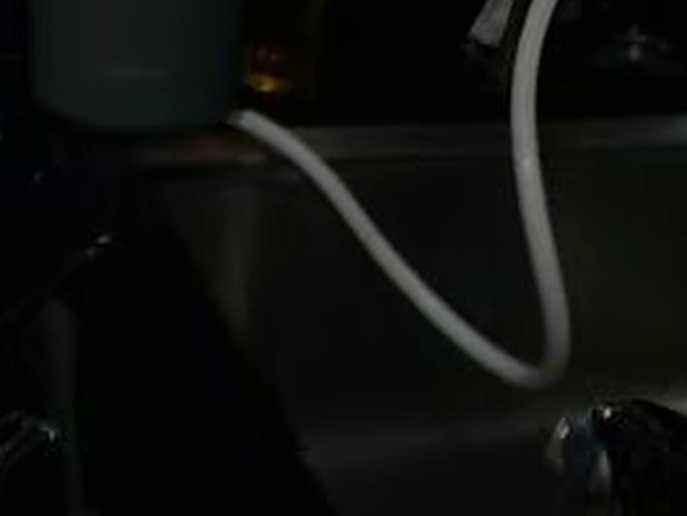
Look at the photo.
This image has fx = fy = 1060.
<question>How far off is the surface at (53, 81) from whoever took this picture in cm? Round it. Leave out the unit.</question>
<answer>51</answer>
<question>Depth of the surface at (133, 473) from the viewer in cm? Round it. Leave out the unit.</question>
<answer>28</answer>
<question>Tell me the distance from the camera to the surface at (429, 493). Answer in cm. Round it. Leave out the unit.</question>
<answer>63</answer>
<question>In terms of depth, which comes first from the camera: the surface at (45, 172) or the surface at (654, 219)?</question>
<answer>surface at (45, 172)</answer>
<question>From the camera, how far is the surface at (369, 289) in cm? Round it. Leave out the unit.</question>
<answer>60</answer>
